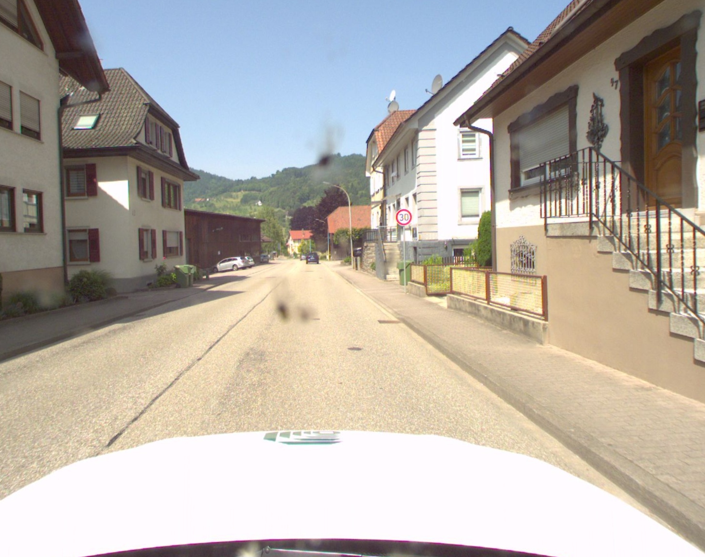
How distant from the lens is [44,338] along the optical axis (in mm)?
8402

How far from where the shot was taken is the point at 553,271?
7.02 metres

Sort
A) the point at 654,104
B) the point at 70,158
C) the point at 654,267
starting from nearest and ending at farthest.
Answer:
the point at 654,267, the point at 654,104, the point at 70,158

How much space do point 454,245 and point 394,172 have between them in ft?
23.6

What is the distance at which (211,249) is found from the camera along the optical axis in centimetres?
5562

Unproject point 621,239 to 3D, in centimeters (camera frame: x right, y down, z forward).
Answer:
(292, -45, 563)

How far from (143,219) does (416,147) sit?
44.1 ft

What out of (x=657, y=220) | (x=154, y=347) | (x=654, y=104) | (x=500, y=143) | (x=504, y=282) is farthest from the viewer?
(x=500, y=143)

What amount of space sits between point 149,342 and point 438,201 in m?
15.2

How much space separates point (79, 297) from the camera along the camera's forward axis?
14.1 metres

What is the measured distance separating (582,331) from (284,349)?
4.14m

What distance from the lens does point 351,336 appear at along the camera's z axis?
8804 millimetres

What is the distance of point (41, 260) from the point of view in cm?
1334

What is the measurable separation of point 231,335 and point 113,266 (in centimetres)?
1462

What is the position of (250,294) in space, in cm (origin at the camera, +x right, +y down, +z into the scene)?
(-397, 60, 1759)

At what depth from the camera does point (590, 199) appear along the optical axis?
808cm

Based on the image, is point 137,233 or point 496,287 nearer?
point 496,287

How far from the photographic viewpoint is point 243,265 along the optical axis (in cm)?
5064

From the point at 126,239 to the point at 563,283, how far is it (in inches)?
748

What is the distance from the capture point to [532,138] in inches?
403

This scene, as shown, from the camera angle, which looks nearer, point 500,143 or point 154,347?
point 154,347

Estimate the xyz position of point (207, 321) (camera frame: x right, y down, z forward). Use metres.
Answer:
(-3.39, 0.97, 10.56)
